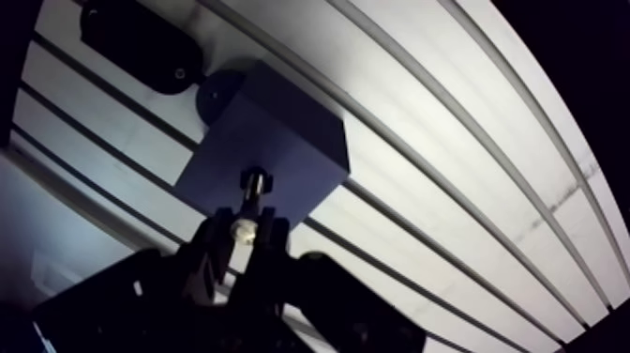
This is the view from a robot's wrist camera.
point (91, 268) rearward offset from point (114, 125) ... 8 centimeters
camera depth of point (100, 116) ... 25 centimeters
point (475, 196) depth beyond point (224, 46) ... 6 centimeters
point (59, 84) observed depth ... 23 centimeters
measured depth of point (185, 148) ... 27 centimeters
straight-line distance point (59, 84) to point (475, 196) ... 36 centimeters
